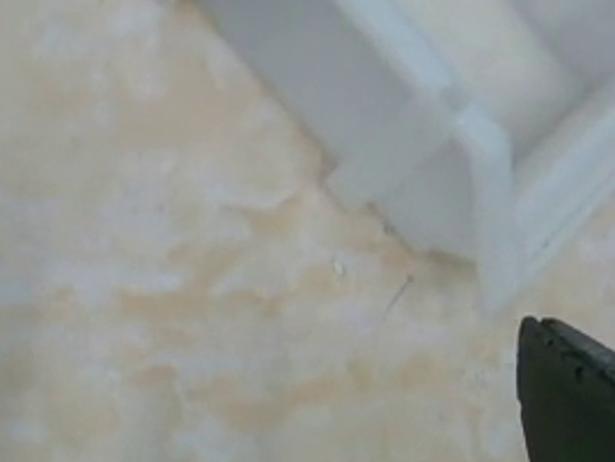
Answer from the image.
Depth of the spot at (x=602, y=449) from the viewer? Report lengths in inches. roughly 4.7 in
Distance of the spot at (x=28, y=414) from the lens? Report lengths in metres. roughly 0.274 m
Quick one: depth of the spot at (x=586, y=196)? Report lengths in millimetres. roughly 317 mm
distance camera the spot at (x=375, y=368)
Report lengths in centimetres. roughly 31.4 cm
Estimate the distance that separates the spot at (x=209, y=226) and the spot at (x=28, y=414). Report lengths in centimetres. roughly 7.9 cm
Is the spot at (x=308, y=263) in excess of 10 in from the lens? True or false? true
